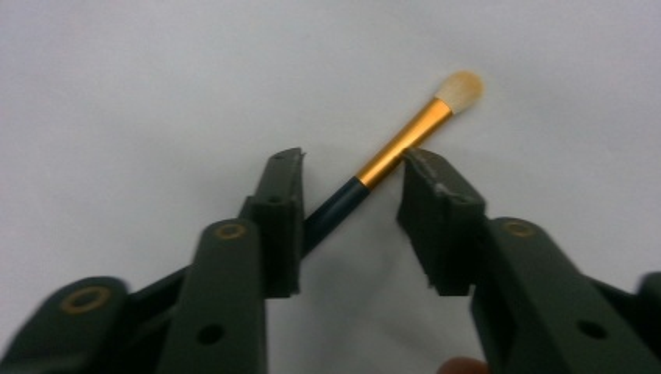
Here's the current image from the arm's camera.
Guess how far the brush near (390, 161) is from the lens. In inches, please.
4.2 in
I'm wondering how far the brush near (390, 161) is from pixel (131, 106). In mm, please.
86 mm
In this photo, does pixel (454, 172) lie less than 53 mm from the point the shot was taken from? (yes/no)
no
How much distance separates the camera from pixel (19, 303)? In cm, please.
10.9 cm
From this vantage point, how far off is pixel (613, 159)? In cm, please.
11.2 cm
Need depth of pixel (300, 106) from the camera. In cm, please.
11.2 cm
